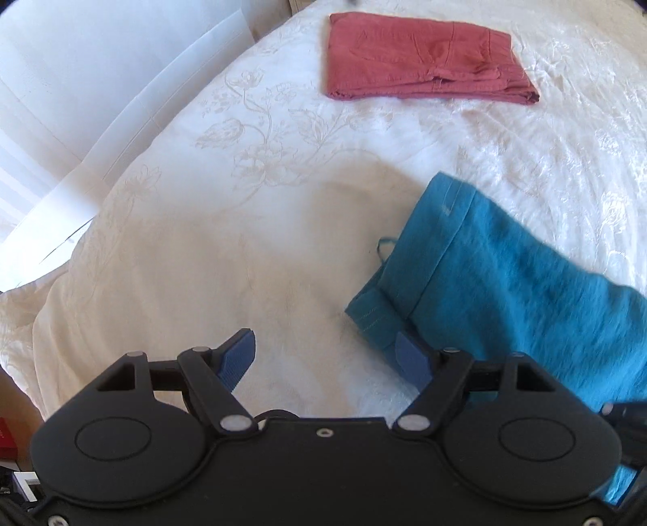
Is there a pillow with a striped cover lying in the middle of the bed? No
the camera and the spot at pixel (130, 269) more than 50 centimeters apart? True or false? false
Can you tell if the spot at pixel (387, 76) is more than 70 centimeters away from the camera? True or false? false
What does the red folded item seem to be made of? Fabric
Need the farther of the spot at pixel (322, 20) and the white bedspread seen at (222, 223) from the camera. The spot at pixel (322, 20) is deeper.
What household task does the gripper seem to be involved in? Folding laundry
